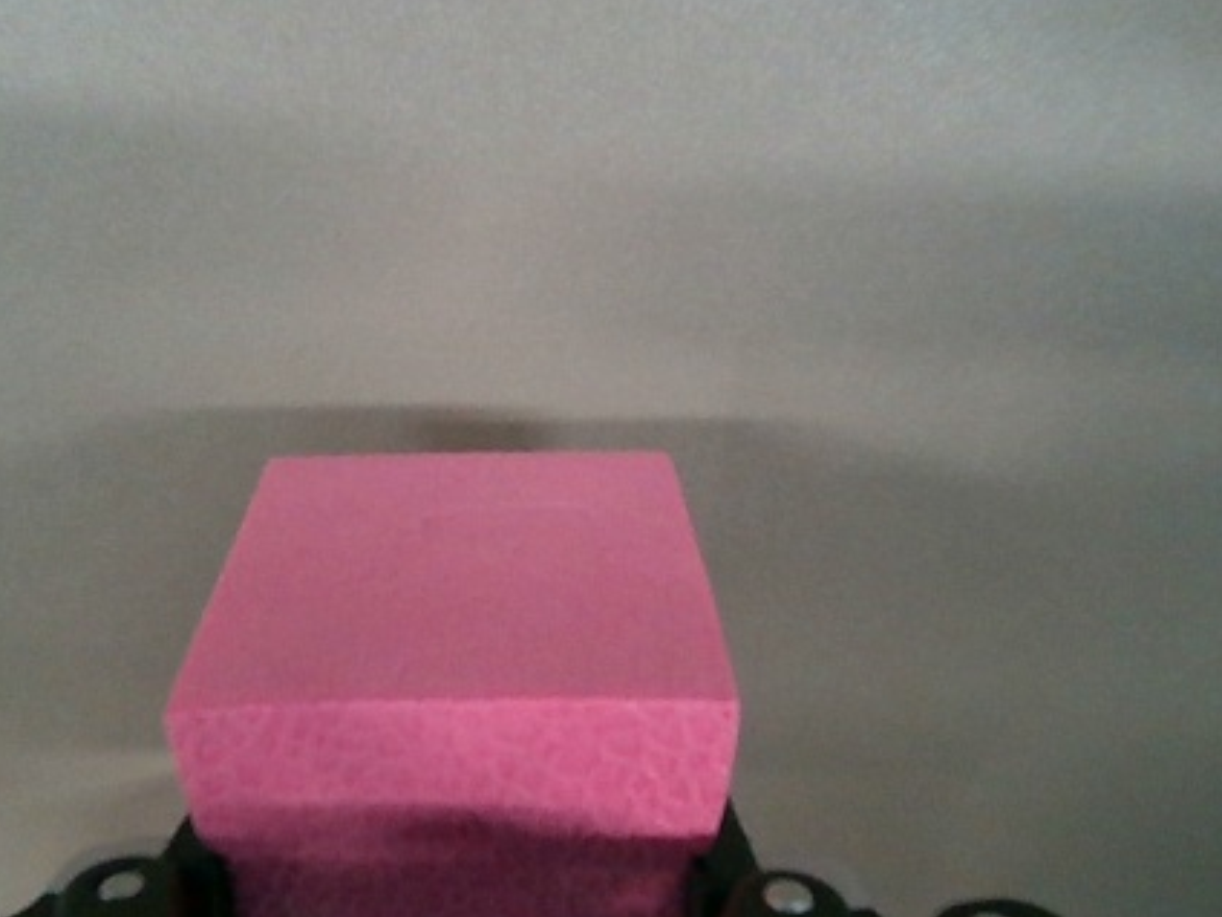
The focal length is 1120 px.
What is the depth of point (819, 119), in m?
0.194
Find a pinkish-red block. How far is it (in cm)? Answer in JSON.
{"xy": [456, 713], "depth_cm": 11.5}
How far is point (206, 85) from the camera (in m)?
0.188
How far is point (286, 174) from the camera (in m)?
0.194
